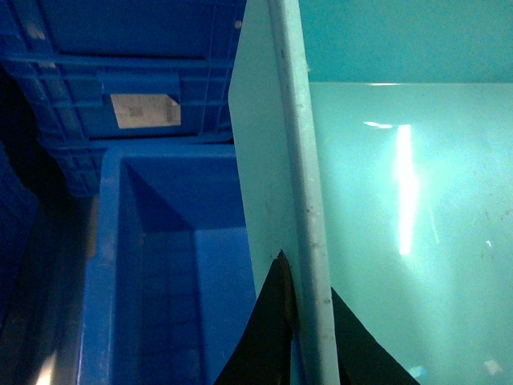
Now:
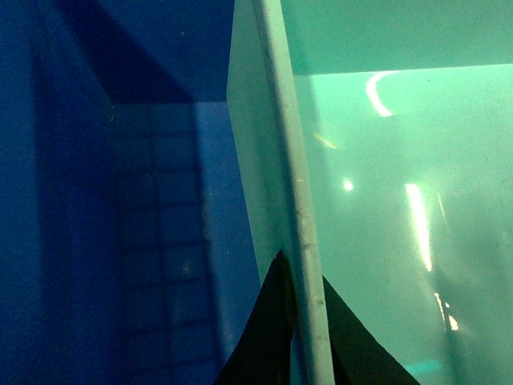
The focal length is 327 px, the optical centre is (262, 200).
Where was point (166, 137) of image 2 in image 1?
[176, 252]
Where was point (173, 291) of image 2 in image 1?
[175, 353]
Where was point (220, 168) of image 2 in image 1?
[209, 270]
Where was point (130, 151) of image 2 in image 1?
[153, 261]
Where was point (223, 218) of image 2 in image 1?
[210, 303]
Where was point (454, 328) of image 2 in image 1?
hidden
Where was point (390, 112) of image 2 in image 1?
hidden
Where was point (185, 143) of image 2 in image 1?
[187, 255]
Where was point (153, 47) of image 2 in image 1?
[174, 202]
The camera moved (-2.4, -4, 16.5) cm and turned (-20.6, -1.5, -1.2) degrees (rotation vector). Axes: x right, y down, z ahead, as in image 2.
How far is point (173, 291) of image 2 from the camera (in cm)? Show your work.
Same point in image 1: (175, 353)
Lens distortion: small
Without the rotation = (175, 353) rotated by (20.6, 1.5, 1.2) degrees = (190, 224)
Shift in y = 224 - 291 = -67 px
Pixels from centre = 224 - 200 = 24 px
Depth = (focal length * move down - pixels from centre * move ahead) / shift = (327 * (-4) - 24 * 16.5) / (-67) = (-1308 - 396) / (-67) = -1704 / (-67) = 25.4 cm
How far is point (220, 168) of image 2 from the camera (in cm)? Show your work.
Same point in image 1: (209, 270)
Lens distortion: small
Without the rotation = (209, 270) rotated by (20.6, 1.5, 1.2) degrees = (218, 150)
Shift in y = 150 - 168 = -18 px
Pixels from centre = 150 - 200 = -50 px
Depth = (focal length * move down - pixels from centre * move ahead) / shift = (327 * (-4) - (-50) * 16.5) / (-18) = (-1308 - (-825)) / (-18) = -483 / (-18) = 26.8 cm
